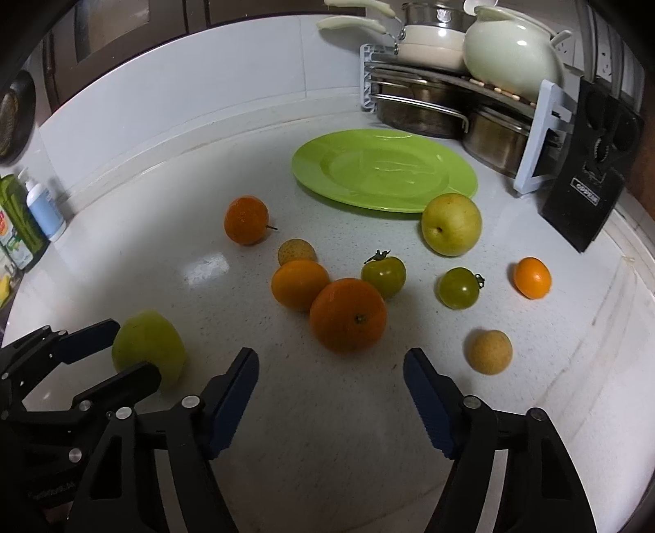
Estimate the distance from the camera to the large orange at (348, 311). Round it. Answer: 5 inches
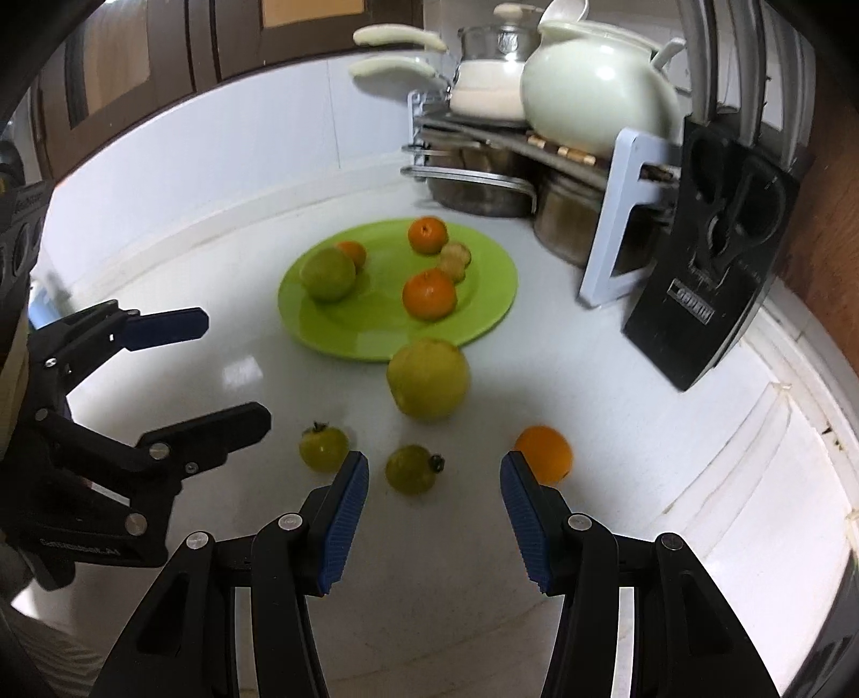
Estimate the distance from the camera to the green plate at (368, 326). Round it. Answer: 11 inches
